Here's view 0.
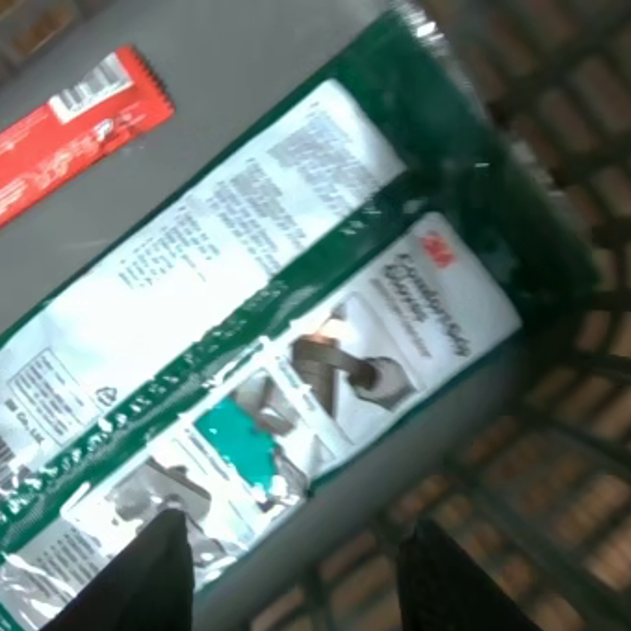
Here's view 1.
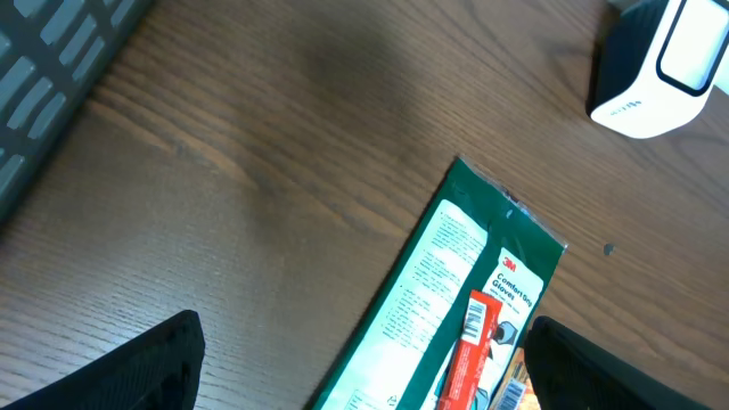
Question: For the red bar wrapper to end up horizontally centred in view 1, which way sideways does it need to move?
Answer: left

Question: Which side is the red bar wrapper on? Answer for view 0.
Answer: left

